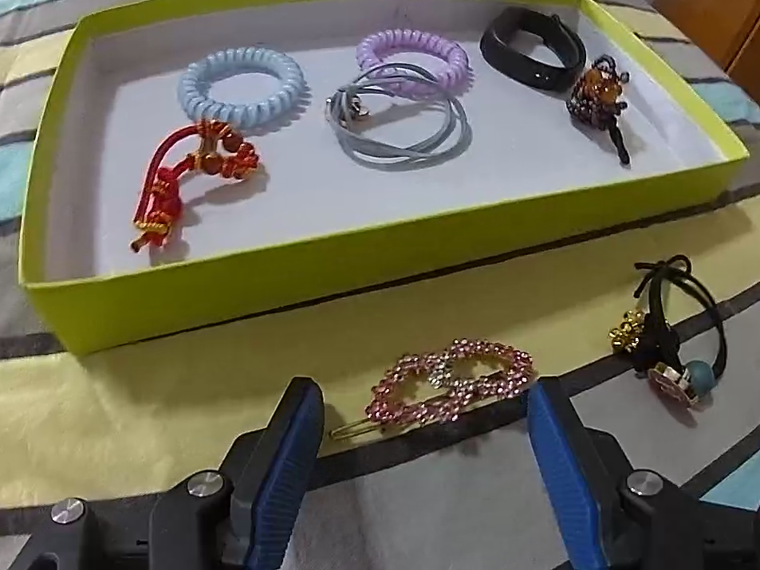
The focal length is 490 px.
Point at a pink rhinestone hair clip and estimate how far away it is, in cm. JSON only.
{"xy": [458, 392], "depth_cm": 13.5}
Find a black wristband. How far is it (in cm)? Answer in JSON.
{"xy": [521, 68], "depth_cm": 22.7}
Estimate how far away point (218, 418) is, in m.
0.116
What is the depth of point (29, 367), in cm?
10.5
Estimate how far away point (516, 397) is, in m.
0.139
